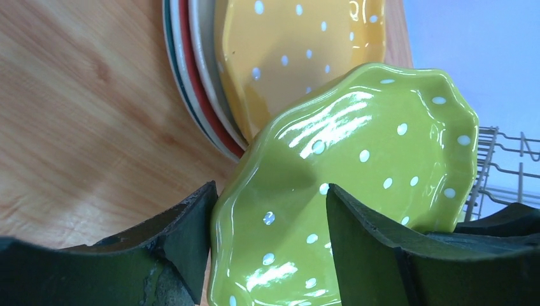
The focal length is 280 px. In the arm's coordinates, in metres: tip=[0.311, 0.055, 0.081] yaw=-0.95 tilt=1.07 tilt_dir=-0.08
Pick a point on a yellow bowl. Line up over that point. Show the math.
Yellow bowl: pixel (291, 44)
Spot straight below the gripper: (272, 187)
Error right in the image ≈ 0.045 m
Error up in the image ≈ 0.086 m
Image right, in the arm's axes = (cos(yaw), sin(yaw)) = (cos(-0.95), sin(-0.95)) = (0.582, -0.813)
Image up, in the arm's axes = (-sin(yaw), cos(yaw)) = (0.813, 0.582)
Move = error right · image right + error up · image up = 0.045 · (0.582, -0.813) + 0.086 · (0.813, 0.582) = (0.096, 0.013) m
Goal = tip + move = (0.311, 0.055) + (0.096, 0.013) = (0.407, 0.068) m
Length of the move = √(0.096² + 0.013²) = 0.097 m
Already lined up (within 0.02 m)? 0.097 ≥ 0.02, so no
